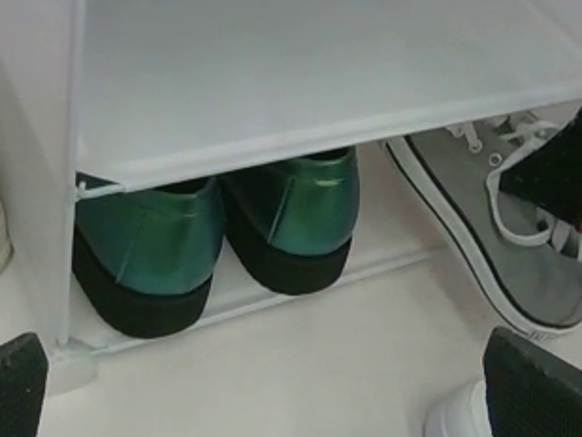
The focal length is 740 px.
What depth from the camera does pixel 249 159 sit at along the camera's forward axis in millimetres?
377

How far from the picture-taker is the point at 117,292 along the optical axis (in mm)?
424

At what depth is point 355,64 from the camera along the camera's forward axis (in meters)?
0.46

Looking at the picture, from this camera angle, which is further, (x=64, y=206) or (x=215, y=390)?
(x=215, y=390)

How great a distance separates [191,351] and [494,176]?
23.2 centimetres

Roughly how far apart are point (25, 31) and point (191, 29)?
140 millimetres

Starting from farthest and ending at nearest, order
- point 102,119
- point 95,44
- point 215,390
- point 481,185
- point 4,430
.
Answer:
point 481,185, point 215,390, point 95,44, point 102,119, point 4,430

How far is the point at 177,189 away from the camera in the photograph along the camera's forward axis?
0.40 metres

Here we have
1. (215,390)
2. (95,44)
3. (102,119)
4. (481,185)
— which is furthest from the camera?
(481,185)

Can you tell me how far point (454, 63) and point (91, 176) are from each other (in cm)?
26.0

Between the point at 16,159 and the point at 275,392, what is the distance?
211 millimetres

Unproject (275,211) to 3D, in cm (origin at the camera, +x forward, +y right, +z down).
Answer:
(46.7, -1.0, -0.4)

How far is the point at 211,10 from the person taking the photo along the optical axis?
45.7 centimetres

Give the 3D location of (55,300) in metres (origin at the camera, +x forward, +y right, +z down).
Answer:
(0.378, -0.124, 0.043)

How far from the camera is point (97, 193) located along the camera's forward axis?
1.111ft

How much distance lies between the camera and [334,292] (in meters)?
0.53

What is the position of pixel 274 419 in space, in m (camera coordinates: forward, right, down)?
(0.450, -0.011, 0.125)

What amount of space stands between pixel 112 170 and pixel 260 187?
0.14 metres

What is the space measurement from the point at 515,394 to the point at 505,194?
1.262ft

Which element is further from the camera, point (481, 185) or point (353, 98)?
point (481, 185)

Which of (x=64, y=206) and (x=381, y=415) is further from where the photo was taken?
(x=381, y=415)

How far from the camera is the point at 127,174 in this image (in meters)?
0.34

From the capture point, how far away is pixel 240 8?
0.47 meters
